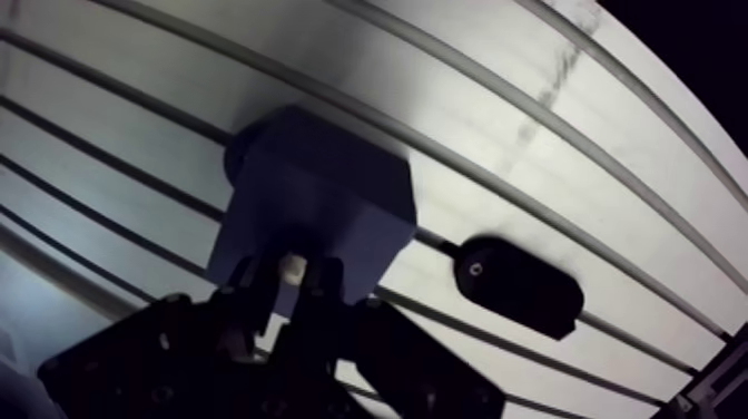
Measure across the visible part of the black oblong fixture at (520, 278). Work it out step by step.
True span ≈ 4.3 cm
Opposite edges: (502, 315), (532, 255)
Span in pixels = sqrt((532 - 502)^2 + (315 - 255)^2) = 67 px
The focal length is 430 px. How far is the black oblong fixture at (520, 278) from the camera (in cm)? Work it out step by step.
Distance from the camera = focal length * true span / span in pixels = 430 * 4.3 / 67 = 27.6 cm
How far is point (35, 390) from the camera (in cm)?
36.6
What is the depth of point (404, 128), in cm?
23.5
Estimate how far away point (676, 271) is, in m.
0.266
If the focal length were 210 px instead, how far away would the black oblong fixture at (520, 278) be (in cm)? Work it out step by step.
Distance from the camera = focal length * true span / span in pixels = 210 * 4.3 / 67 = 13.5 cm
